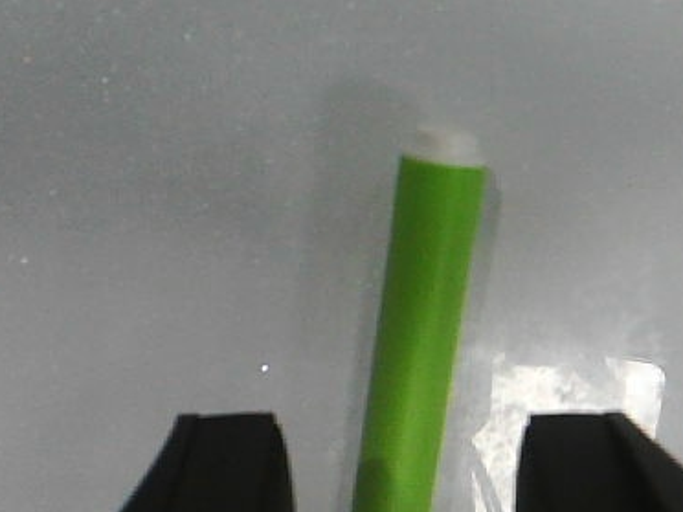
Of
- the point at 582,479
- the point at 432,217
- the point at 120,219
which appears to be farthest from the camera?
the point at 120,219

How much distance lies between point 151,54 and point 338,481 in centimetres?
9.1

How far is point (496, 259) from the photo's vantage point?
17.2 cm

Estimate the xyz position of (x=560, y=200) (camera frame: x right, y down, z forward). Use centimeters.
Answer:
(4.1, -1.0, 16.9)

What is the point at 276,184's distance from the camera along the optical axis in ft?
0.566

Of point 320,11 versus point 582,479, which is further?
point 320,11

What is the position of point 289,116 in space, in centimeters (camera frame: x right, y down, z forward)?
(-1.0, -2.6, 17.0)

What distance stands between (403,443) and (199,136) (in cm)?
6.9

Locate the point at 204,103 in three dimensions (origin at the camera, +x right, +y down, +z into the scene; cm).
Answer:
(-2.6, -2.9, 17.1)

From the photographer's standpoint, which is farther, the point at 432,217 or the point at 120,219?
the point at 120,219

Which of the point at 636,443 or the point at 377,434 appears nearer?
the point at 636,443

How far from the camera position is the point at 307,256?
0.573 ft

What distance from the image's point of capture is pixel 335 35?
167mm

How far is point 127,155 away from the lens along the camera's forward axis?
0.570ft

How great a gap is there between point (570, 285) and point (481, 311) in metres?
0.018

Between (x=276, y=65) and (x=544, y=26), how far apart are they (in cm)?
5.0

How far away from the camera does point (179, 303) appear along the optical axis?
0.178 metres

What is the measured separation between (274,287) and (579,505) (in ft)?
0.307

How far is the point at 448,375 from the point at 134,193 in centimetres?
6.9

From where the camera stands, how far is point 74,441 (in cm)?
18.5

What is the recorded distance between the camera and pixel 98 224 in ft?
0.580

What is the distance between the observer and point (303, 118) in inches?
6.69

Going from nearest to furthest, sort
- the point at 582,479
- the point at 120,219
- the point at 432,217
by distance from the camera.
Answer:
1. the point at 582,479
2. the point at 432,217
3. the point at 120,219
